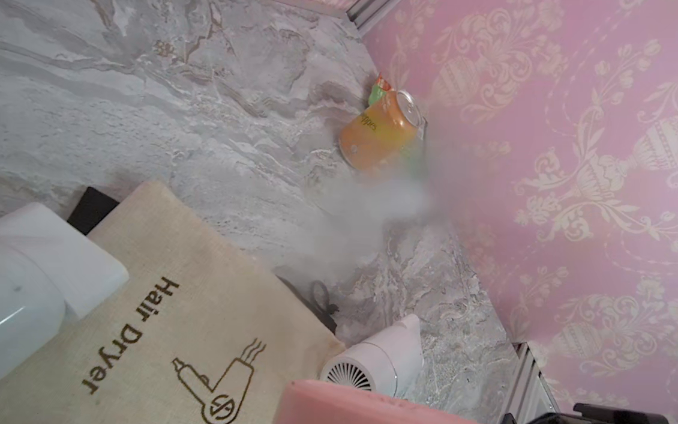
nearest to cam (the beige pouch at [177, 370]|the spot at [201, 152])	beige pouch at [177, 370]
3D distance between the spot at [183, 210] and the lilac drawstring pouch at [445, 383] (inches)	Lilac drawstring pouch not visible
